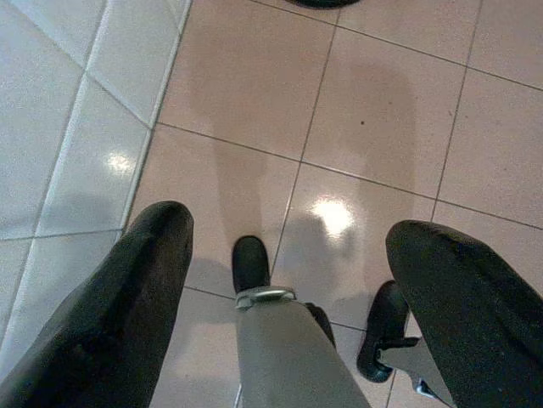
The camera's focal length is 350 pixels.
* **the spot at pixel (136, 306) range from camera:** 0.061 m.
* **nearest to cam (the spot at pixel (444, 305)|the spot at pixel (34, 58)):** The spot at pixel (444, 305).
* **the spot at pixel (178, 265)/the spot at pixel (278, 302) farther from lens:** The spot at pixel (278, 302).
